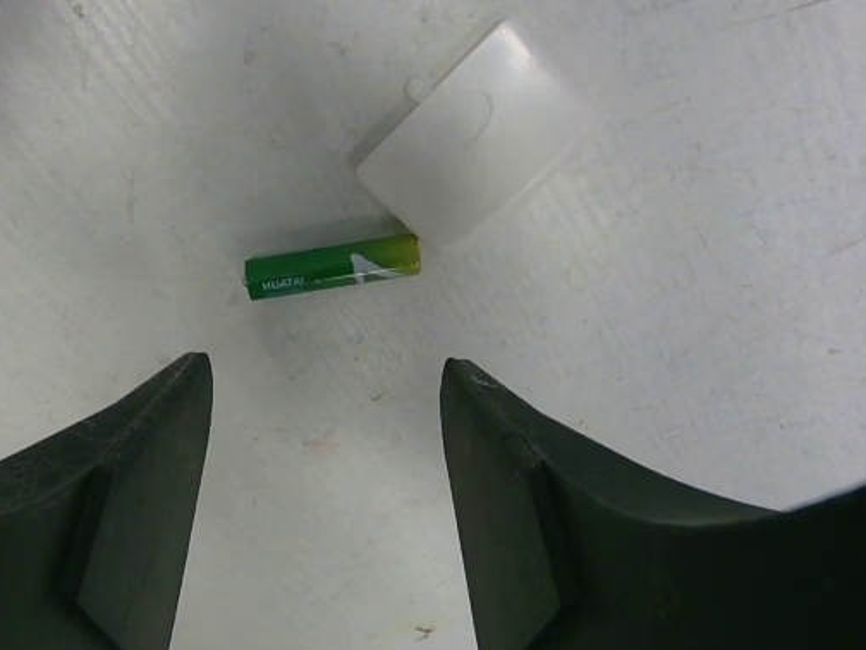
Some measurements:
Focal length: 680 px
Q: Tell me the distance from the viewpoint to the green battery at column 387, row 258. Use a full sentence.
A: The estimated depth of the green battery at column 387, row 258 from the camera is 16.3 centimetres.
Q: distance left right from fingers to the green battery at column 387, row 258? Use a full sentence.
A: The left-right offset of the green battery at column 387, row 258 with respect to the end effector is 1.5 centimetres right.
